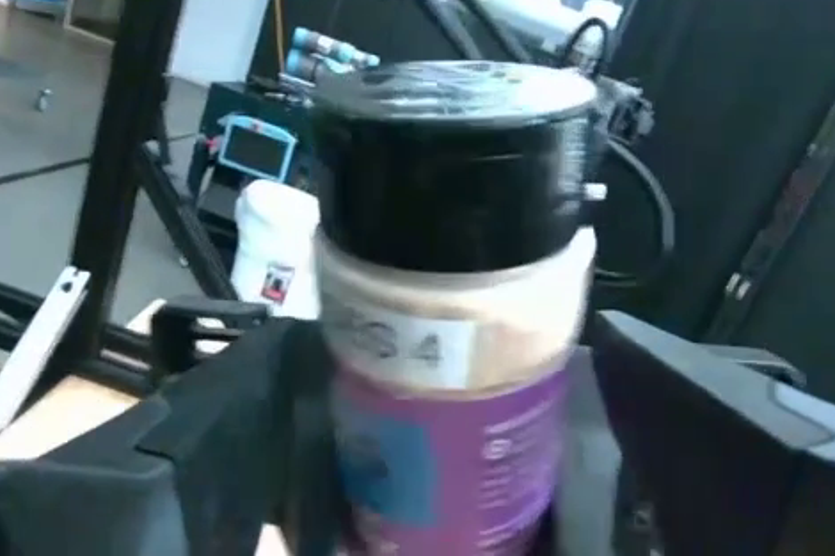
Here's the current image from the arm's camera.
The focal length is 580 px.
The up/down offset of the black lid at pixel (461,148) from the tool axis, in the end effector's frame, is 4.1 centimeters up.
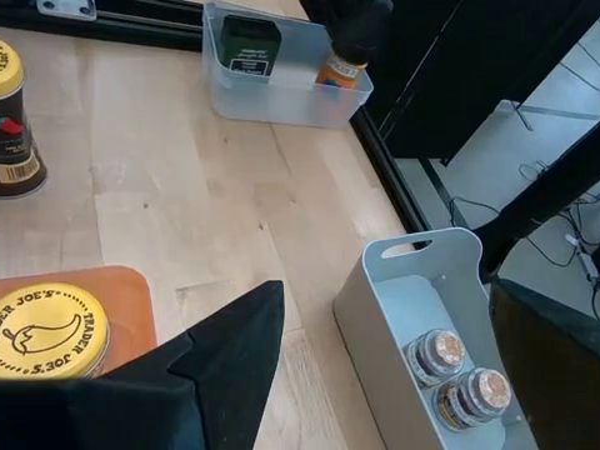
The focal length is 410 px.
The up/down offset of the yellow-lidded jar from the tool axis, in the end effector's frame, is 4.7 centimeters down.
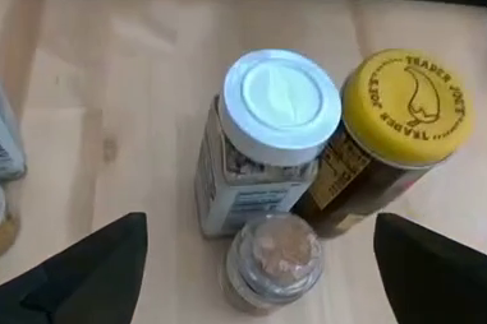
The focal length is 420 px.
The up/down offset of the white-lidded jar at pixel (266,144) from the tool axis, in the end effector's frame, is 1.0 centimeters up.
